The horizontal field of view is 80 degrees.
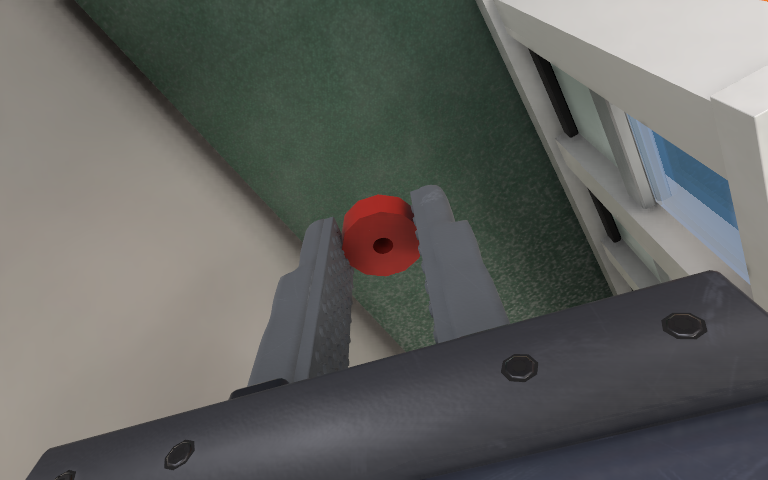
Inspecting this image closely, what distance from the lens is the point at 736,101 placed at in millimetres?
111

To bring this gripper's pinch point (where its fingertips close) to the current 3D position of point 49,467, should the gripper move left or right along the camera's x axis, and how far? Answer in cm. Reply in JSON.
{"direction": "left", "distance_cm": 5.3}

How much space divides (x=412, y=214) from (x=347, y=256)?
2.5cm

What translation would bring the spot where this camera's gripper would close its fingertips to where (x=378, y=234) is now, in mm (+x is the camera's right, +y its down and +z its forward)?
(-1, 2, -11)

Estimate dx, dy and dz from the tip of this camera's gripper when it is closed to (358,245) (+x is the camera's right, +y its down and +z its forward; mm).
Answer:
(-7, 6, -8)

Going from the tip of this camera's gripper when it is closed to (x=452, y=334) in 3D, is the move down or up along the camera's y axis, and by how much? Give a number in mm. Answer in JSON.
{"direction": "down", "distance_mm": 22}

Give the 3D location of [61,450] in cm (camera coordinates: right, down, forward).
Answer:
(-5.4, 3.5, 7.6)

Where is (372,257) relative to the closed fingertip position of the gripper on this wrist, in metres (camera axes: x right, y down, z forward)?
(-0.003, 0.010, -0.005)

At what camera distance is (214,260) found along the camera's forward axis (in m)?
0.330

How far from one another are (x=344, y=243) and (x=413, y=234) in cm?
2.2

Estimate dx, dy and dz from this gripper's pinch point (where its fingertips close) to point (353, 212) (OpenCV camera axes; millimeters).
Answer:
(-9, -5, -9)

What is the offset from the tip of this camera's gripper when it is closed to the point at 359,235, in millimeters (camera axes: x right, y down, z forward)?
(-7, 3, -11)

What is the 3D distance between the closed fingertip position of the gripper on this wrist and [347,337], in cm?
4.6

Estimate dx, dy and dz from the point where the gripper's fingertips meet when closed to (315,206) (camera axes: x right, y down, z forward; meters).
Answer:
(-0.062, -0.027, 0.260)

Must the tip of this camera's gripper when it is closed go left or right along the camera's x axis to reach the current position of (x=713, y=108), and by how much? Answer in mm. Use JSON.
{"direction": "right", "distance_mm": 87}

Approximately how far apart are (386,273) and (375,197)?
0.089 feet

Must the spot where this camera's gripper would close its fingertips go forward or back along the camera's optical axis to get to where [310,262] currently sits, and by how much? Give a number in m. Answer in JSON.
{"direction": "back", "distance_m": 0.027}

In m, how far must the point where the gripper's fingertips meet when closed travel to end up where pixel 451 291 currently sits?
0.063

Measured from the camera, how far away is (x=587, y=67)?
7.75 inches

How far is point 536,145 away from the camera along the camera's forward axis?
0.396 m
